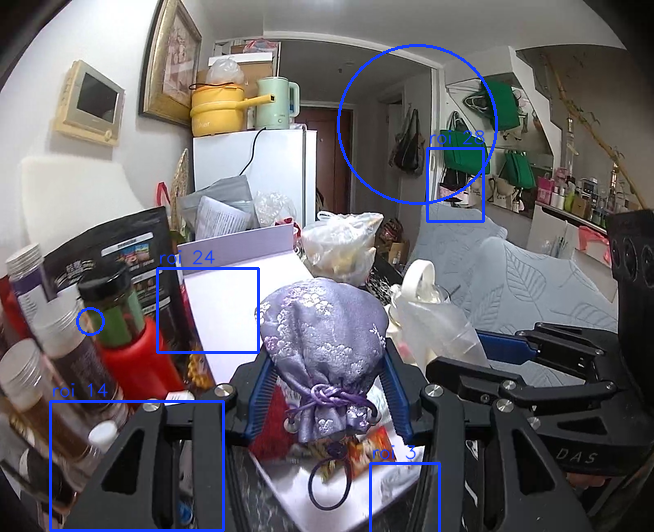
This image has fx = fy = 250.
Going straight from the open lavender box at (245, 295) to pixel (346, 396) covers 13in.
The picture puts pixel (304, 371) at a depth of 4in.
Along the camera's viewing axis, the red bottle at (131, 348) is 8in out.
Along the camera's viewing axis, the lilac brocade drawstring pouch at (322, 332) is 4in out.
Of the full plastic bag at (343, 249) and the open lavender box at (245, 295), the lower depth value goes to the open lavender box.
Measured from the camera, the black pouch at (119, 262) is 9in away.
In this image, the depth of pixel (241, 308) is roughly 15in.
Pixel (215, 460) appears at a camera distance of 2in.
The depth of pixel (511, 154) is 64in.
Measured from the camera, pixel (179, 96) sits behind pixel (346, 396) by 21in.
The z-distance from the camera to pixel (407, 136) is 78in.
